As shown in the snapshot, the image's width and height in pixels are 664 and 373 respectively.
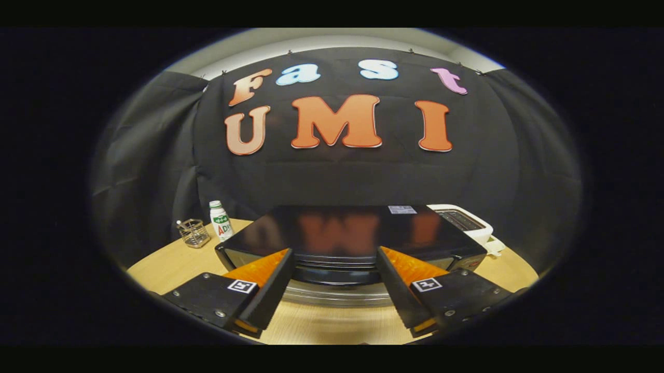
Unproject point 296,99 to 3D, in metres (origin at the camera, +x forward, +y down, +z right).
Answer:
(0.611, -0.466, -0.171)

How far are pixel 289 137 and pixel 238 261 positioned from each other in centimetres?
62.0

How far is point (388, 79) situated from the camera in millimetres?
534

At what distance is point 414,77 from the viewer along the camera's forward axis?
1.672ft

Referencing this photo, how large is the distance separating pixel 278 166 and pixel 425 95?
29.43 inches

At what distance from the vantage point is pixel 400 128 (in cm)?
59.2

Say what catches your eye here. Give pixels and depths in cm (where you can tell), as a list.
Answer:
- white bottle (220, 219): 43.1 cm
- white appliance (469, 223): 32.0 cm
- glossy black toaster oven (342, 228): 24.6 cm
- silver bar (337, 295)
- small wire basket (194, 233)
- wooden table (161, 269)

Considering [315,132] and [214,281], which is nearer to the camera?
[214,281]

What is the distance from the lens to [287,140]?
0.672 metres

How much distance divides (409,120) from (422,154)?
0.166 metres

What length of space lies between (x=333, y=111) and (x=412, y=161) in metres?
0.393

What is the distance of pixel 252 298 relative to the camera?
0.068m

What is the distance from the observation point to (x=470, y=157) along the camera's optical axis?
0.577 meters

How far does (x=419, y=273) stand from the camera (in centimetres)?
9.8

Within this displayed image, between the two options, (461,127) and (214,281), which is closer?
(214,281)

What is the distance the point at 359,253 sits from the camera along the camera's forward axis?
6.99 inches

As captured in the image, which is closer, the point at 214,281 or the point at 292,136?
the point at 214,281

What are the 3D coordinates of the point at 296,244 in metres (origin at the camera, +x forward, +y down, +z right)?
(0.197, 0.073, -0.050)
